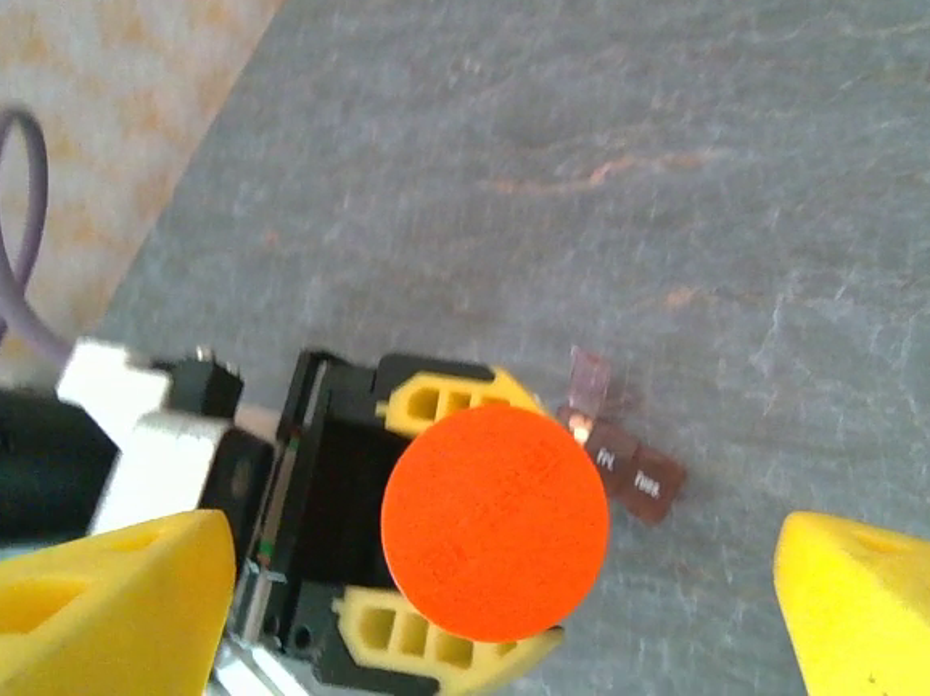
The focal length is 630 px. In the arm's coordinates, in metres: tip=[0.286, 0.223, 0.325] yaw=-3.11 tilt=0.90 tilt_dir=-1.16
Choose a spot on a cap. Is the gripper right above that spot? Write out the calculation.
Cap: pixel (494, 523)
Spot straight below the gripper: (602, 541)
Offset right in the picture ≈ -0.020 m
Offset up in the picture ≈ 0.004 m
Picture right, in the arm's axes = (cos(yaw), sin(yaw)) = (cos(-3.11), sin(-3.11)) = (-1.000, -0.032)
Picture up, in the arm's axes = (-sin(yaw), cos(yaw)) = (0.032, -1.000)
Move = offset right × picture right + offset up × picture up = -0.020 × (-1.000, -0.032) + 0.004 × (0.032, -1.000) = (0.020, -0.003) m
Target = tip + move = (0.286, 0.223) + (0.020, -0.003) = (0.306, 0.220) m
Length of the move = √(0.020² + (-0.003)²) = 0.02022 m
Lined up (within 0.02 m)? 0.02022 ≥ 0.02, so no
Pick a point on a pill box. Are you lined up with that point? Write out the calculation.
Pill box: pixel (621, 458)
Spot straight below the gripper: (602, 541)
Offset right in the picture ≈ -0.055 m (as if seen from straight overhead; perspective puts the point's pixel right of the landing spot)
Offset up in the picture ≈ 0.047 m
Picture right, in the arm's axes = (cos(yaw), sin(yaw)) = (cos(-3.11), sin(-3.11)) = (-1.000, -0.032)
Picture up, in the arm's axes = (-sin(yaw), cos(yaw)) = (0.032, -1.000)
Move = offset right × picture right + offset up × picture up = -0.055 × (-1.000, -0.032) + 0.047 × (0.032, -1.000) = (0.057, -0.045) m
Target = tip + move = (0.286, 0.223) + (0.057, -0.045) = (0.343, 0.178) m
Length of the move = √(0.057² + (-0.045)²) = 0.073 m
Lined up (within 0.02 m)? 0.073 ≥ 0.02, so no
